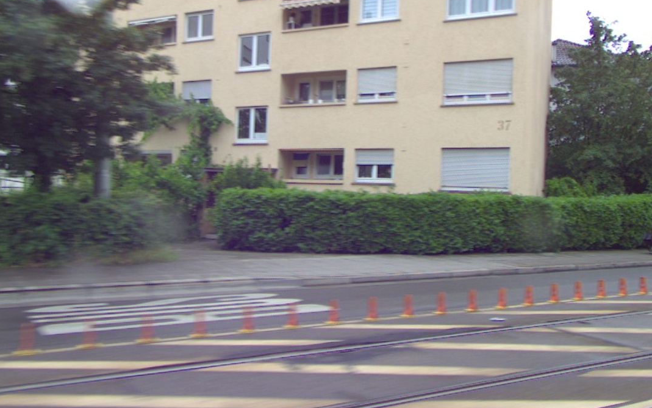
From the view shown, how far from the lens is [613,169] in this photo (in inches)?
981

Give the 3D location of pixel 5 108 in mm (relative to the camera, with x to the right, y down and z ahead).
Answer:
(-5753, -1647, 10207)

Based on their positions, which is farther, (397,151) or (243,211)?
(397,151)

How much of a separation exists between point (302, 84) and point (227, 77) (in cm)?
322

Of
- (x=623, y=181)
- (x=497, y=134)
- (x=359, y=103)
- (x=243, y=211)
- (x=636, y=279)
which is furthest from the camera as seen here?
(x=623, y=181)

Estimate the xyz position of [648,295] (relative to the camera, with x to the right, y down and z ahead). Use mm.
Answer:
(5067, 1395, 10227)

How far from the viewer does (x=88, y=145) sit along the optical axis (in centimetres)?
1152

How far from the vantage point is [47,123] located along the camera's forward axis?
11756 mm

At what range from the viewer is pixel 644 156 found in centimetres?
2646

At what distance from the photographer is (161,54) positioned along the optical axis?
1068 cm

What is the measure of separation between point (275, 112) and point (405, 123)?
4993 mm

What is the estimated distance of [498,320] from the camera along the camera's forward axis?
7857mm

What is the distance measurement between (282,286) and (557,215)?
10.9 m

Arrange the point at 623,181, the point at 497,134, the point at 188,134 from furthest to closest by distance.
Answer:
the point at 623,181
the point at 188,134
the point at 497,134

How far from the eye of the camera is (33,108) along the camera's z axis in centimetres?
1045

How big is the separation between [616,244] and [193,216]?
14536mm

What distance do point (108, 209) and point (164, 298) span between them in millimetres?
3223

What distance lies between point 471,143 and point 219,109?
976 cm

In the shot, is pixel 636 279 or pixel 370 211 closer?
pixel 636 279

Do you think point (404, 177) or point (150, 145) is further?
point (150, 145)

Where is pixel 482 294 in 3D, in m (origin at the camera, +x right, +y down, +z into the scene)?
(2.38, 1.34, 9.67)

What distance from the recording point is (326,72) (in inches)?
920

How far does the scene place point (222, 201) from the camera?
58.1 feet
